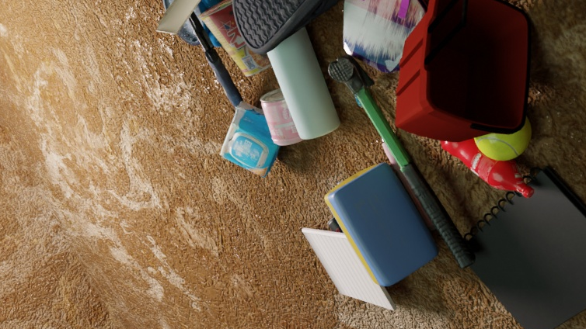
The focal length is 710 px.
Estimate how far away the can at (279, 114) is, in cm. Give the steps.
Opposite edges: (267, 93), (290, 145)
Actual size across the line of sight ≈ 9.0 cm
Apparent size = √((290 − 267)² + (145 − 93)²) = 57 px
Depth = focal length × actual size / apparent size = 710 × 9.0 / 57 = 112.1 cm
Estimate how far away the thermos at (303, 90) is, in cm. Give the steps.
Opposite edges: (286, 38), (323, 135)
Actual size across the line of sight ≈ 15.2 cm
Apparent size = √((323 − 286)² + (135 − 38)²) = 104 px
Depth = focal length × actual size / apparent size = 710 × 15.2 / 104 = 103.8 cm
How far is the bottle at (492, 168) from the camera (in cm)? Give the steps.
Opposite edges: (440, 142), (533, 192)
Actual size across the line of sight ≈ 12.8 cm
Apparent size = √((533 − 440)² + (192 − 142)²) = 106 px
Depth = focal length × actual size / apparent size = 710 × 12.8 / 106 = 85.7 cm
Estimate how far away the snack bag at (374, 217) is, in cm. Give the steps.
Opposite edges: (353, 175), (412, 272)
Actual size across the line of sight ≈ 17.0 cm
Apparent size = √((412 − 353)² + (272 − 175)²) = 114 px
Depth = focal length × actual size / apparent size = 710 × 17.0 / 114 = 105.9 cm
